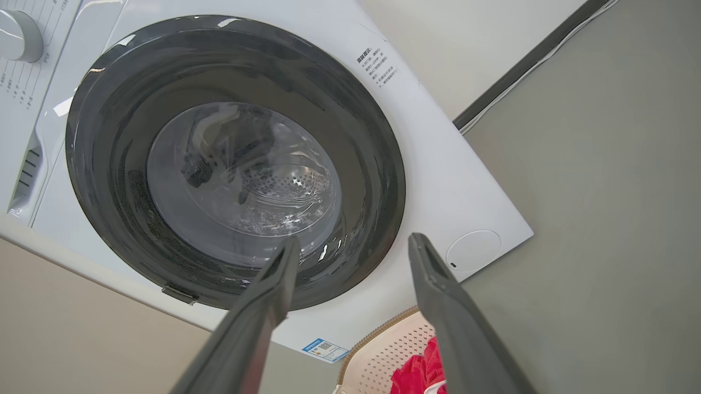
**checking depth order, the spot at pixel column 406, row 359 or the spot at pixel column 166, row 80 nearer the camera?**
Pretty sure it's the spot at pixel column 166, row 80.

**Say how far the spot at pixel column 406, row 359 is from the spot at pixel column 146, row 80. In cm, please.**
roughly 56.7 centimetres

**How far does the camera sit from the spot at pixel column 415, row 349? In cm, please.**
About 45.3 centimetres.

